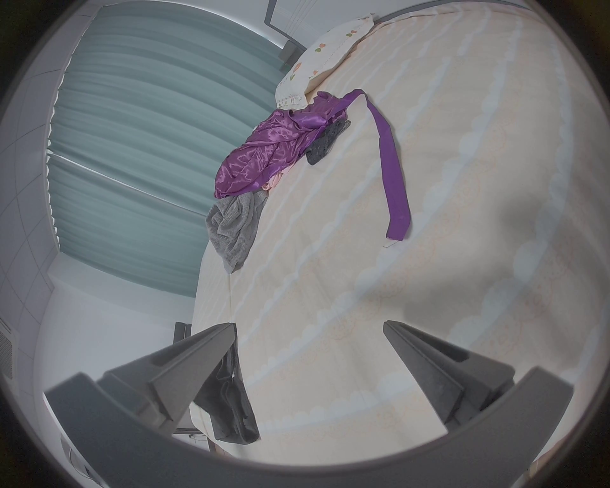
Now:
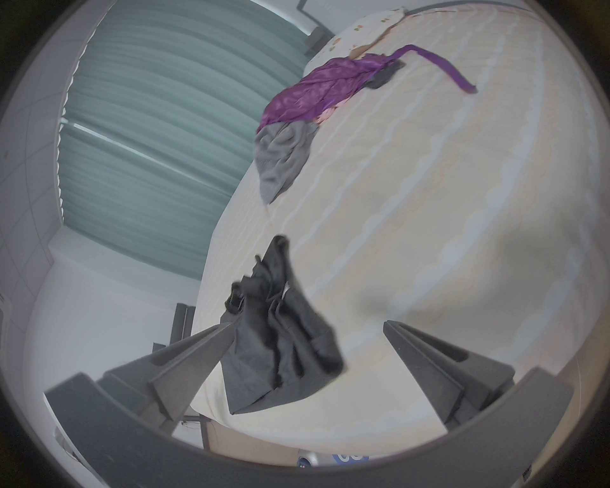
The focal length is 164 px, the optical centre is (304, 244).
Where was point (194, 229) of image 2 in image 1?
[186, 252]
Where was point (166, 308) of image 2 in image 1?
[166, 326]
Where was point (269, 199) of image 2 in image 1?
[229, 270]
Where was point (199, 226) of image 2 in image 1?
[191, 249]
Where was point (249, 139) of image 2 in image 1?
hidden
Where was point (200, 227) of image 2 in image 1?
[192, 250]
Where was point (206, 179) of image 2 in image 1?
[193, 206]
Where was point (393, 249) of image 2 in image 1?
[277, 392]
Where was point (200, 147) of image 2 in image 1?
[184, 175]
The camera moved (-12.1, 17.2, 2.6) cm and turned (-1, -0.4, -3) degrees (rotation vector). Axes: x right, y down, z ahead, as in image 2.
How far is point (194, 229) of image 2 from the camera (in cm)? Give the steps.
Same point in image 1: (186, 252)
Lens distortion: too large to triangulate
Depth by eye ≈ 180.2 cm
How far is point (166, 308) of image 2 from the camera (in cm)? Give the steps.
Same point in image 1: (166, 326)
Lens distortion: too large to triangulate
Depth by eye ≈ 194.4 cm
